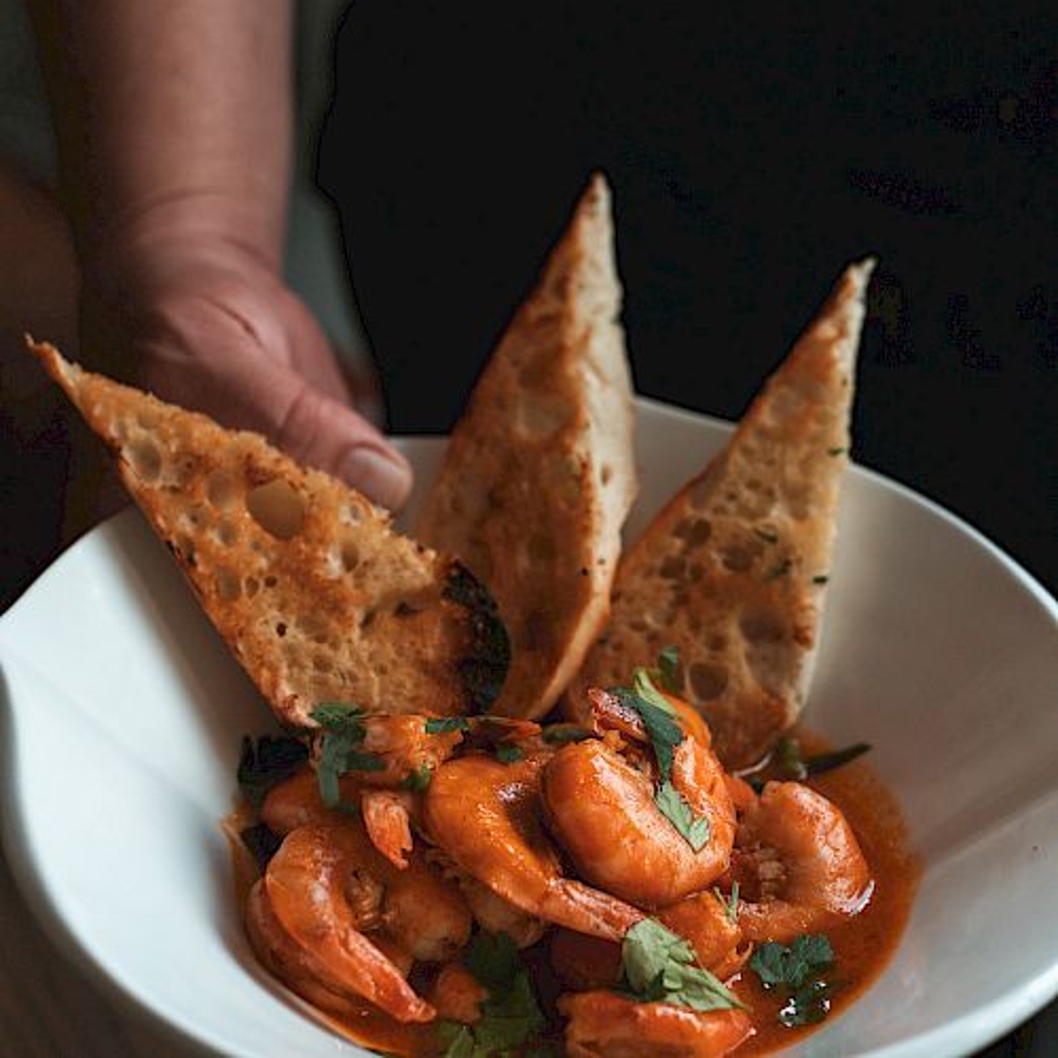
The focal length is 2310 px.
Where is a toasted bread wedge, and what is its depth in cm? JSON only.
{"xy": [549, 464], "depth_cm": 57.9}
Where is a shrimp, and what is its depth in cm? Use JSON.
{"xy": [350, 908], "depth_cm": 46.3}
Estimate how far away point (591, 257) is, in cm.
61.8
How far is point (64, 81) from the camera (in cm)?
67.7
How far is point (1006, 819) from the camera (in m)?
0.509
